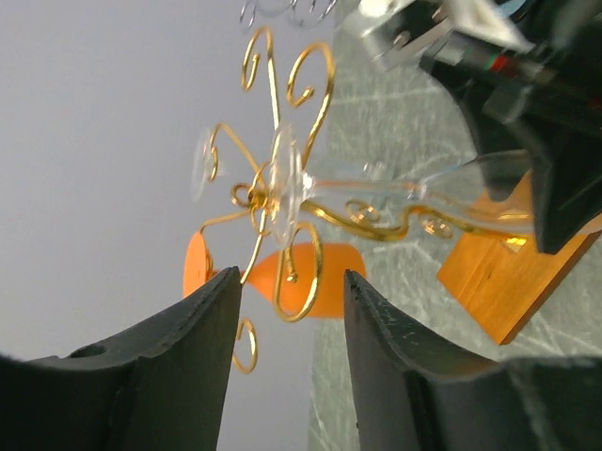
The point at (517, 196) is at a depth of 0.278 m.
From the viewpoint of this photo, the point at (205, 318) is 0.099 m away.
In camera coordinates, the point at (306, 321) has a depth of 0.807 m.
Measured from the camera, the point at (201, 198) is 0.722 m away.
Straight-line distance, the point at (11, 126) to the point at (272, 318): 0.521 m.
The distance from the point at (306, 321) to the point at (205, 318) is 0.728 m.
